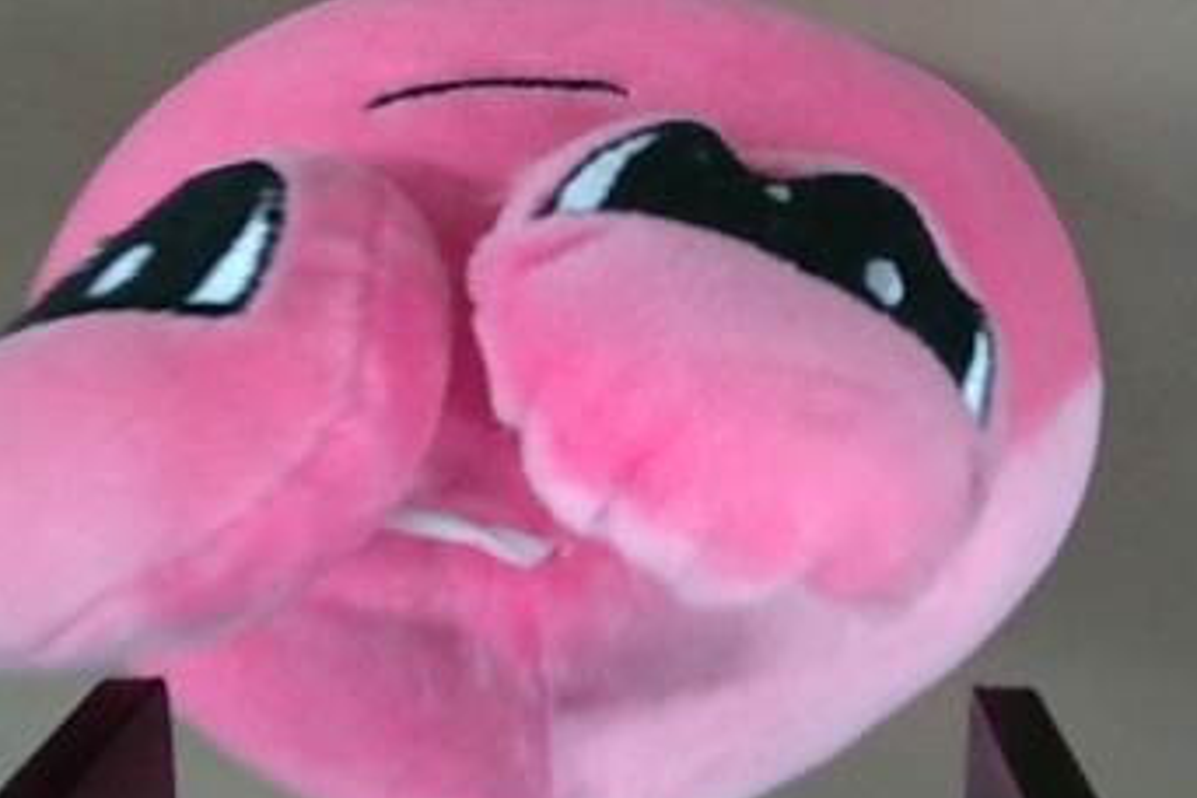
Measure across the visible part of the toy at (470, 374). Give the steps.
Actual span ~ 16.0 cm
Edge pixels: (79, 204), (1006, 608)
Apparent span = sqrt((1006 - 79)**2 + (608 - 204)**2) = 1011 px
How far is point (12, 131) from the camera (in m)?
0.301
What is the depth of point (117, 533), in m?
0.118
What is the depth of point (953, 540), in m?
0.127
